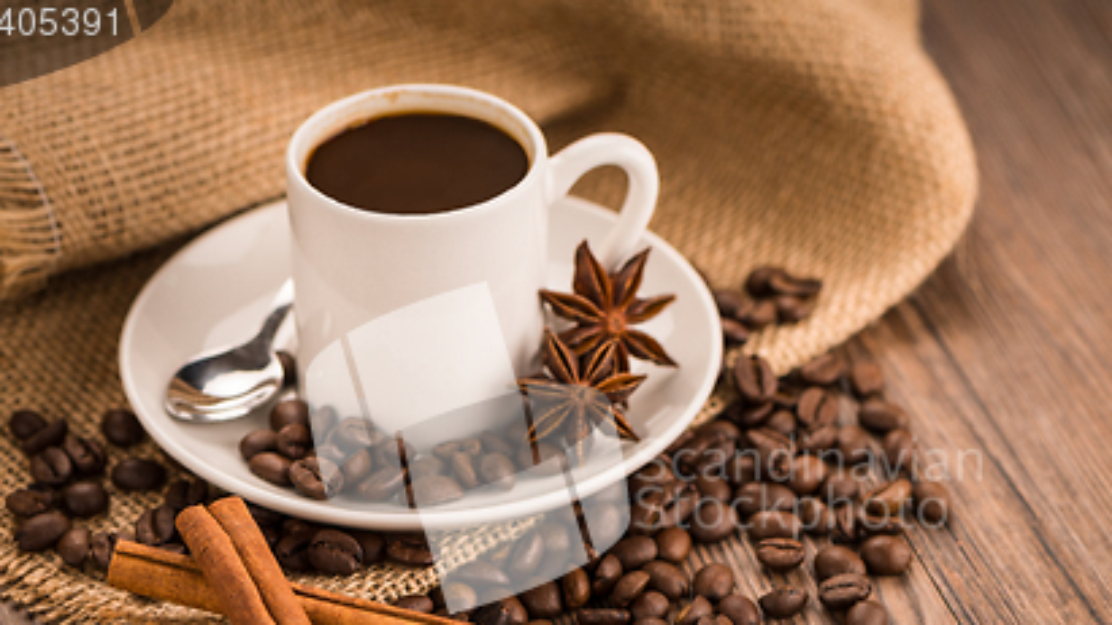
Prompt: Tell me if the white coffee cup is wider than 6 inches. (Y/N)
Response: N.

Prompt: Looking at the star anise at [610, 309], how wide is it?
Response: 1.2 inches.

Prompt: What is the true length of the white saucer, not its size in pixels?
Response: 5.2 inches.

